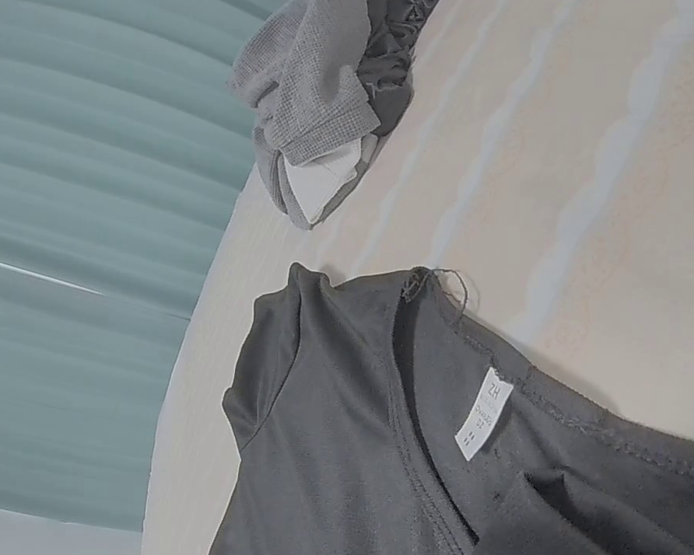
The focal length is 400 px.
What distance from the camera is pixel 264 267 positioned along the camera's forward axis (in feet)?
1.86

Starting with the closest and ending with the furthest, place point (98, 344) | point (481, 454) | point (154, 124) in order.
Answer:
1. point (481, 454)
2. point (154, 124)
3. point (98, 344)

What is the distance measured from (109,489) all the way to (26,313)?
119.2 centimetres

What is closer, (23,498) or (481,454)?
(481,454)

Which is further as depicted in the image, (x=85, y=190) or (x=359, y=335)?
(x=85, y=190)

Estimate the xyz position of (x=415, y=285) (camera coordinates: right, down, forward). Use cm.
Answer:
(3.4, 0.4, 20.0)

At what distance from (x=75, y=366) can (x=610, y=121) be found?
2117 mm

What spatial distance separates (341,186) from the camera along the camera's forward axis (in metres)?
0.35

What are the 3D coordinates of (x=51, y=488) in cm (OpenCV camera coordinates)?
(-177.6, 110.6, 184.7)

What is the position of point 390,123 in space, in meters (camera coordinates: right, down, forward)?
(0.034, -0.126, 0.328)

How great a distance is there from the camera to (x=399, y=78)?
34.0cm

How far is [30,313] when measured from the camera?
5.058ft

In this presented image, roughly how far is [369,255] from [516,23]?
17.7cm

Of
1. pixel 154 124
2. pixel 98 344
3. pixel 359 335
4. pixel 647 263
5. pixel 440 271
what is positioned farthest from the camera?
pixel 98 344

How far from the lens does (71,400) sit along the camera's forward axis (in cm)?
173.5

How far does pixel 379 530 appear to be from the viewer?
15.6 centimetres

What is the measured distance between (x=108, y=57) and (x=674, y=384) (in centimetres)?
176.7

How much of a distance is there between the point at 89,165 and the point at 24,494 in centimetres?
191.4

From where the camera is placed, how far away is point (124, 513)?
2106mm

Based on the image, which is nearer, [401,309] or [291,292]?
[401,309]

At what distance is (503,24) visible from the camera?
0.24 meters

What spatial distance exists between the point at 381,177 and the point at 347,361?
14.9 cm

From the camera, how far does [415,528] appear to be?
0.456ft
